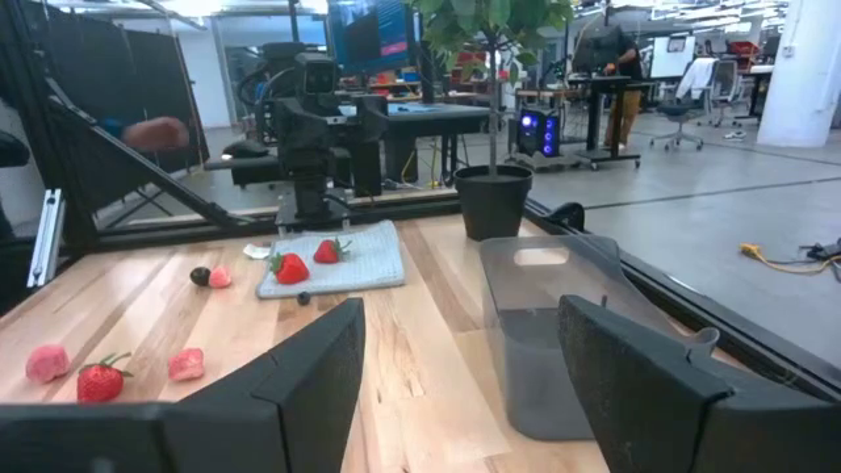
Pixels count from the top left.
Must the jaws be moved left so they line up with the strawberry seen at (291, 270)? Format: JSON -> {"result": true}
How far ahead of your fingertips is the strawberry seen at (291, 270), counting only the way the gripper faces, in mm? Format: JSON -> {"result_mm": 375}
